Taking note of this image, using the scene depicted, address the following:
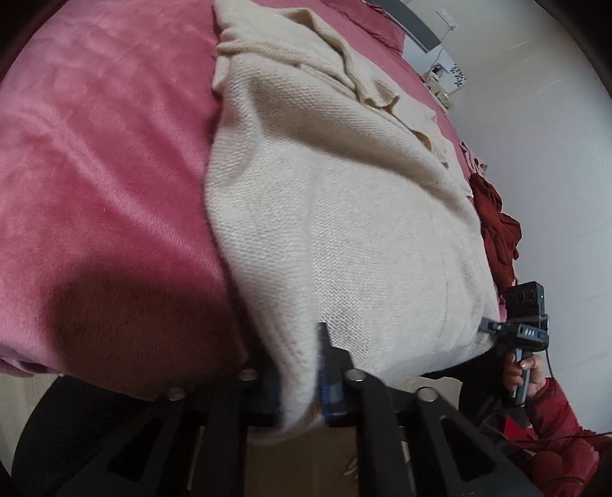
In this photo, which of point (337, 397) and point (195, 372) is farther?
point (195, 372)

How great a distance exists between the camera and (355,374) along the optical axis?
0.08 meters

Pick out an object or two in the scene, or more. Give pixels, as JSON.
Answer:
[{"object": "pink bed", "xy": [96, 172]}]

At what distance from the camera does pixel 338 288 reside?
0.12m

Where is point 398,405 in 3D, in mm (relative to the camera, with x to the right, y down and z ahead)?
(32, 45, 64)

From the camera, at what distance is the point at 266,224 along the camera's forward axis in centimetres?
10.2

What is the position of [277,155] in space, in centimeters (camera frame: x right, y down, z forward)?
(-1.3, -6.1, 11.7)

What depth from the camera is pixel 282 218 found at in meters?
0.10

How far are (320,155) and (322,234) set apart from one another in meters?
0.06

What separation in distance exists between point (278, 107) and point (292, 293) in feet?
0.33

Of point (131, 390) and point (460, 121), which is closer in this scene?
point (131, 390)

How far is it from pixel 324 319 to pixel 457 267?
7.22 inches

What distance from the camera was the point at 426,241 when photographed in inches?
7.09

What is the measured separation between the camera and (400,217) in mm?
165

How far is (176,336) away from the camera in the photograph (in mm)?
90

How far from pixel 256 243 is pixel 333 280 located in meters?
0.04

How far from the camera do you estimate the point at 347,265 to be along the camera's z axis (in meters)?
0.12

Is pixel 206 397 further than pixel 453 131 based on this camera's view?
No
